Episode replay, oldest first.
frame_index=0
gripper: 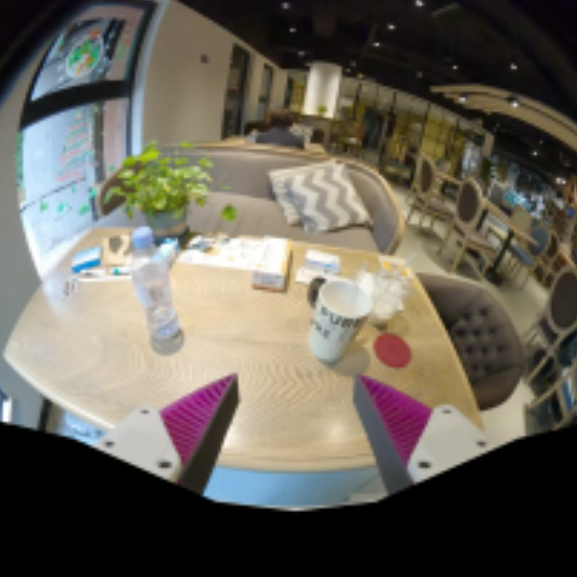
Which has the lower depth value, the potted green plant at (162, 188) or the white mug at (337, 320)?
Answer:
Pretty sure it's the white mug.
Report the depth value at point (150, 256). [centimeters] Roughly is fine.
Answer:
Close to 34 cm.
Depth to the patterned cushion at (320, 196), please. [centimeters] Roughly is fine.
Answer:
131 cm.
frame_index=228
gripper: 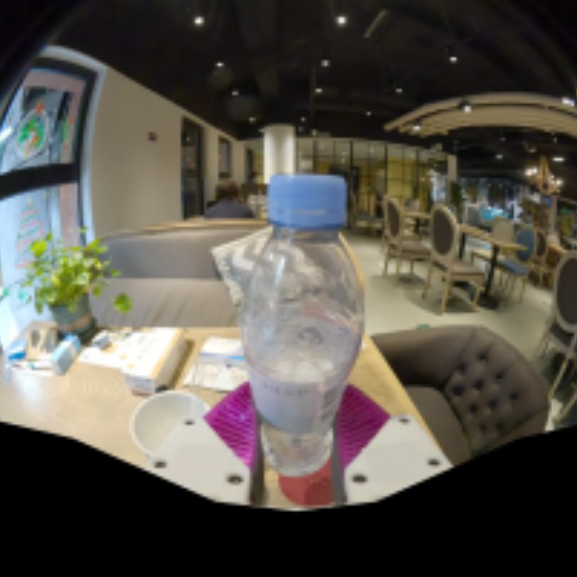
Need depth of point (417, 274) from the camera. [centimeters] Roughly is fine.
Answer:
Its depth is about 313 cm.
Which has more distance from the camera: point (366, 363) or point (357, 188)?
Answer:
Point (357, 188), by depth.
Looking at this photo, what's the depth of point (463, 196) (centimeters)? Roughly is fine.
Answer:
Roughly 519 cm from the viewpoint.
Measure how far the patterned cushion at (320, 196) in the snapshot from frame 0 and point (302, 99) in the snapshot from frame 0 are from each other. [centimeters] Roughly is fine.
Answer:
568 cm or so.
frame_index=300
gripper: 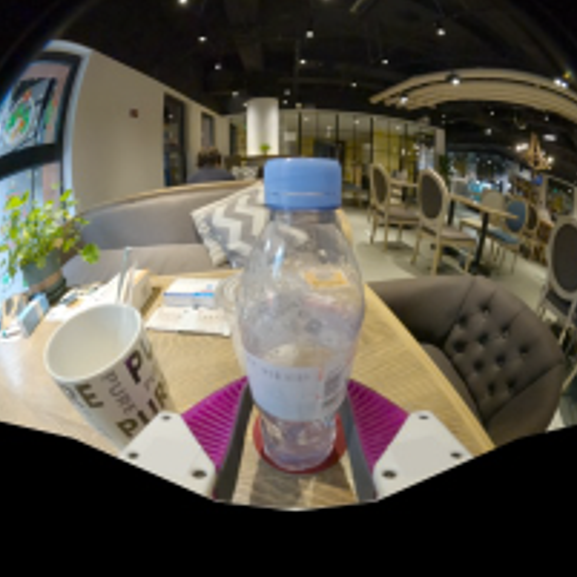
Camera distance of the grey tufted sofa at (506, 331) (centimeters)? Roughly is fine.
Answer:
Close to 44 cm.
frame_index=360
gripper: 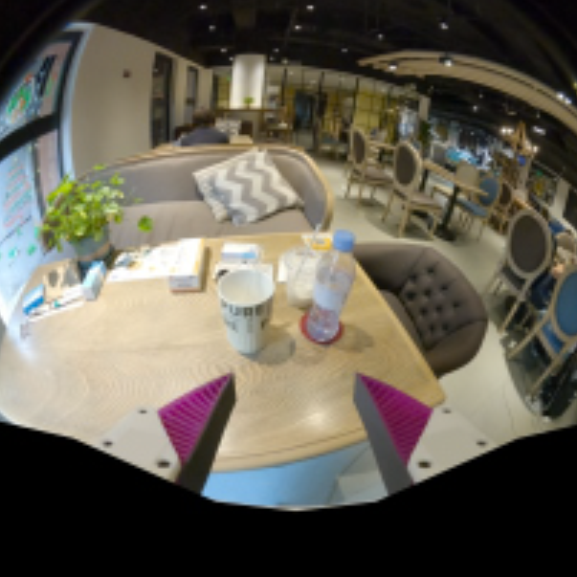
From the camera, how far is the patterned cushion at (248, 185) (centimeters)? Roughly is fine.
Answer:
127 cm, roughly.
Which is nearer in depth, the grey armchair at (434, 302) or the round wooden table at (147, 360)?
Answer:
Pretty sure it's the round wooden table.
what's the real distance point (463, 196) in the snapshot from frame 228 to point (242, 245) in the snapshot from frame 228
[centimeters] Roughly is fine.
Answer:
668 cm or so.
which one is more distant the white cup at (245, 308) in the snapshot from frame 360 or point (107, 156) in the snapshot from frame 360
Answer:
I'd go with point (107, 156) in the snapshot from frame 360.
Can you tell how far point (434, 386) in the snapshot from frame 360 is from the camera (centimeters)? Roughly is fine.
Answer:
The camera is 40 cm from point (434, 386) in the snapshot from frame 360.
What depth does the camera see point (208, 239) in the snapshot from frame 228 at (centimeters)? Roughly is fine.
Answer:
Maybe 143 cm.
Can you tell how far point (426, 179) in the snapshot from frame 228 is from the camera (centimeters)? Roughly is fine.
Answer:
Maybe 557 cm.
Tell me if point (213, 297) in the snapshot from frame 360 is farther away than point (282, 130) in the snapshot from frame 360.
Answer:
Nope.
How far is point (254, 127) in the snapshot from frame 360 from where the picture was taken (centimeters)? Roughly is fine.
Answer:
380 cm, roughly.
